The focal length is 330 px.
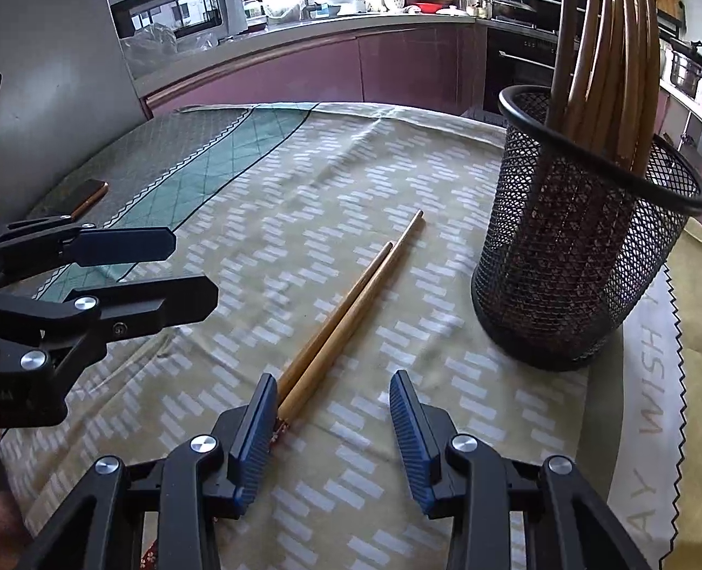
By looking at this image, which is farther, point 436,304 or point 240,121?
point 240,121

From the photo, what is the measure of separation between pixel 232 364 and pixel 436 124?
25.8 centimetres

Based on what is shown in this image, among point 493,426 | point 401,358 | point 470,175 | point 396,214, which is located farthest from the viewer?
point 470,175

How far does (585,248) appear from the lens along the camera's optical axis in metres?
0.085

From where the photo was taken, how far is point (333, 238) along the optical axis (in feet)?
0.635

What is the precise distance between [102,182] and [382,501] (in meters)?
0.396

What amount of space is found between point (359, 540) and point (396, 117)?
12.27 inches

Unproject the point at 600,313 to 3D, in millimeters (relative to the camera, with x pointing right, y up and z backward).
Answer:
(94, -9, -99)

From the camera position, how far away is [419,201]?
0.697 ft

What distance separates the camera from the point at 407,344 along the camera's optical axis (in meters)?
0.143

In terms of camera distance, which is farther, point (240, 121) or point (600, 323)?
point (240, 121)

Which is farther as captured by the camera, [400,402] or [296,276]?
[296,276]

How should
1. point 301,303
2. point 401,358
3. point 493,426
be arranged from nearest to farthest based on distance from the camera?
1. point 493,426
2. point 401,358
3. point 301,303

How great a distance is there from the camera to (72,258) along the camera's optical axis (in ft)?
0.381

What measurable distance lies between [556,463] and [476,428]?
0.051 m

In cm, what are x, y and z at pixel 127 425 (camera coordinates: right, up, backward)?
(-10.6, -6.6, -12.1)

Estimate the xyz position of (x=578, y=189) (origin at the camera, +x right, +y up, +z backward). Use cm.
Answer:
(6.5, 2.8, -7.6)

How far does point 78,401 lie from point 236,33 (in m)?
0.933

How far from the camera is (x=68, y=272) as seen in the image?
202mm

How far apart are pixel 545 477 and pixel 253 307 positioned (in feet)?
0.480

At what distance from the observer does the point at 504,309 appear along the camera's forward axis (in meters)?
0.130

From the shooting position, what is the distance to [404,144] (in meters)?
0.262

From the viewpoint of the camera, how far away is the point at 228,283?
17.6 centimetres
